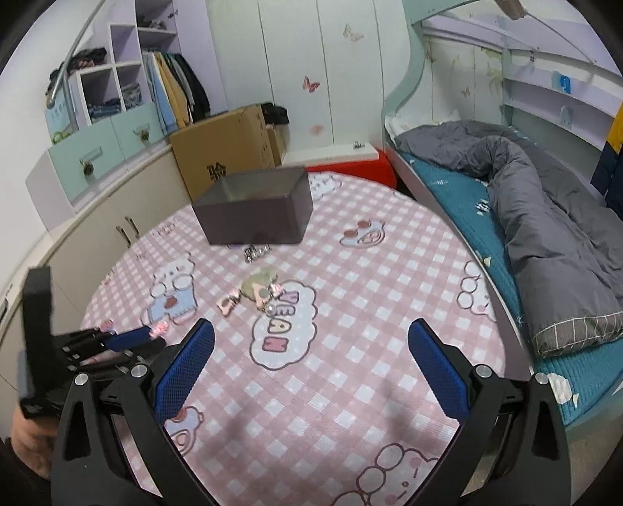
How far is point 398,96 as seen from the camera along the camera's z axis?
138.0cm

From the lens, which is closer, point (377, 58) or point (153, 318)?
point (153, 318)

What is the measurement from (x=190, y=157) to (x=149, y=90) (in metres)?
0.533

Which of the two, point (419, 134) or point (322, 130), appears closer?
point (419, 134)

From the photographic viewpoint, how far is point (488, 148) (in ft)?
2.608

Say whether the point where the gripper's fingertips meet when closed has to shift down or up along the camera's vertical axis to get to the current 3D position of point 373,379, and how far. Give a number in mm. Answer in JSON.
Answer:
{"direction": "down", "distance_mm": 59}

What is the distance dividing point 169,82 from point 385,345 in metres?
1.563

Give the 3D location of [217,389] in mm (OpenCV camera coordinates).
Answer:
(-78, 114, 168)

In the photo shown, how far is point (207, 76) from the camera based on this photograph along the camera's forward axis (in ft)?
4.012

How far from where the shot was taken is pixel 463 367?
0.213 feet

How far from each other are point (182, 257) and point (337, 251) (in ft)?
0.739

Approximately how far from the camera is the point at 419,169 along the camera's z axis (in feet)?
3.630

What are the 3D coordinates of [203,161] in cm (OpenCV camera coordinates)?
(-53.9, -46.1, 106.6)

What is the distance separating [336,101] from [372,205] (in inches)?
59.61

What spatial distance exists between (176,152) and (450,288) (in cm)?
128.3

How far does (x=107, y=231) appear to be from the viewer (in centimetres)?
64.3

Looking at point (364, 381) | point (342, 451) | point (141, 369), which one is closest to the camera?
point (141, 369)

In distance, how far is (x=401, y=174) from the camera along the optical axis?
1366 mm

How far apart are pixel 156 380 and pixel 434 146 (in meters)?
1.451

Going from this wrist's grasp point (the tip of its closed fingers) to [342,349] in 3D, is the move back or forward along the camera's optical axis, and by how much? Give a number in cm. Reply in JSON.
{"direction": "forward", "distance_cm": 5.5}

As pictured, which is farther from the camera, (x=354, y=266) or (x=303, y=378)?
(x=354, y=266)

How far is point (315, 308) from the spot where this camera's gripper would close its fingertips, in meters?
0.094

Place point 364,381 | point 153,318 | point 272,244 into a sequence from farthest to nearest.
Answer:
point 272,244 > point 153,318 > point 364,381

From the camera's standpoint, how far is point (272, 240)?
0.302m

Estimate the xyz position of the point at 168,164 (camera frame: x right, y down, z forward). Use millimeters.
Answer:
(-729, -455, 1015)

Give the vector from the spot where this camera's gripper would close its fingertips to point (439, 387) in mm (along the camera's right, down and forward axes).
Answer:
(47, 14, -59)

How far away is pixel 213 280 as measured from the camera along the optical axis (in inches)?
10.73
